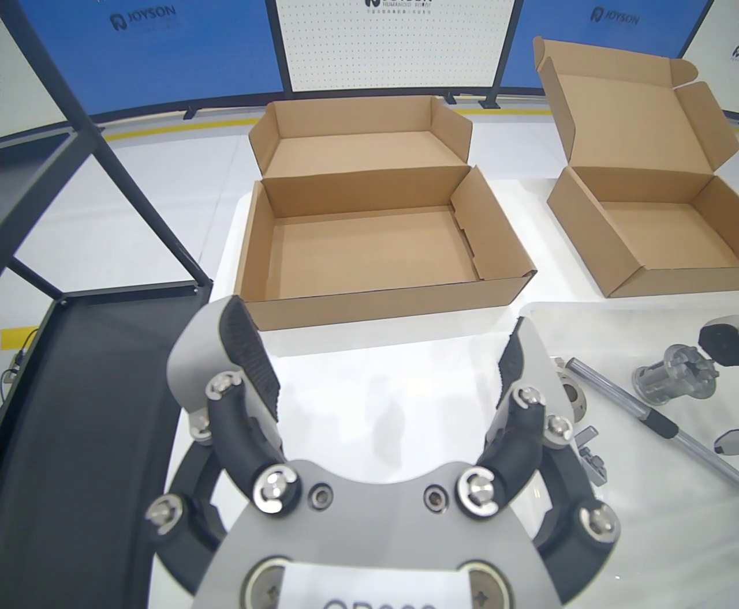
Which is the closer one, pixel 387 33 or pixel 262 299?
pixel 262 299

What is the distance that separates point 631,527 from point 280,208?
0.54m

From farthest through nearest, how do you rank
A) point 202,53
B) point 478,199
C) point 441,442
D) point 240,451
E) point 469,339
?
point 202,53 > point 478,199 > point 469,339 > point 441,442 > point 240,451

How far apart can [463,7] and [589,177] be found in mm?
1738

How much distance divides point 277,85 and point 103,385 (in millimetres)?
1752

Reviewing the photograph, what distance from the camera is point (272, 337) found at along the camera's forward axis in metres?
0.32

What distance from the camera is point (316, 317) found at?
31.3 centimetres

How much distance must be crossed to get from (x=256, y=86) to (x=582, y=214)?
5.900ft

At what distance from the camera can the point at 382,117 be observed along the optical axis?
0.50 meters

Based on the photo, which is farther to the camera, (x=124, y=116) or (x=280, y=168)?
(x=124, y=116)

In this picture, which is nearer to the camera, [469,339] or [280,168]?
[469,339]

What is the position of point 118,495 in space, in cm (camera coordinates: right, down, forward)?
(-30.7, 24.0, 32.5)

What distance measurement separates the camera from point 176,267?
1.01m

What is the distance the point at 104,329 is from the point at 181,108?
161.9 centimetres

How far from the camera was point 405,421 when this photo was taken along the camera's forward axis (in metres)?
0.28

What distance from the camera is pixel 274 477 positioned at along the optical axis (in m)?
0.06

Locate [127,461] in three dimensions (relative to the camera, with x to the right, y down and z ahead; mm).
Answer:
(-310, 207, 349)

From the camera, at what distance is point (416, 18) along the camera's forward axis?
4.558ft

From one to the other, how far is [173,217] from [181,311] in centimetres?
91.6

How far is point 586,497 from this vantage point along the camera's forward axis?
6.6cm

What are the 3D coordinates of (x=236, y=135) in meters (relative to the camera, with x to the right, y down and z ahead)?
(-0.692, -0.965, 1.516)

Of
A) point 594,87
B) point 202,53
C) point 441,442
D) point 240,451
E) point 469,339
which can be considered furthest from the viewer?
point 202,53

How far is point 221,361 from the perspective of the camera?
3.32 inches
